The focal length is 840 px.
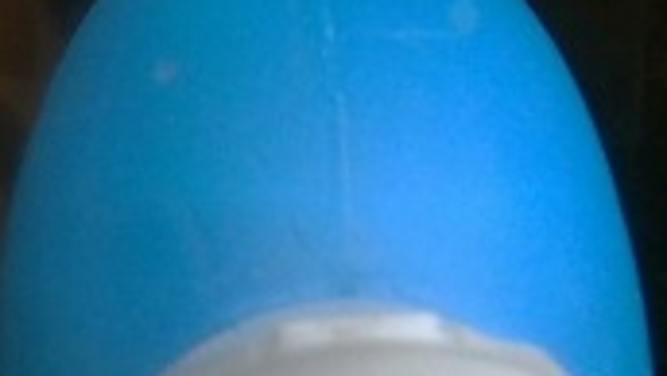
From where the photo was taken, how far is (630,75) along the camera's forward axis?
0.395 feet

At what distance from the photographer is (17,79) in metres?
0.135

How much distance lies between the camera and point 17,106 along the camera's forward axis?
13.4cm

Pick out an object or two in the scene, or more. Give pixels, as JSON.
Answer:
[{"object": "blue bottle", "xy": [319, 191]}]

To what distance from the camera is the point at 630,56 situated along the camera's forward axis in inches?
4.76
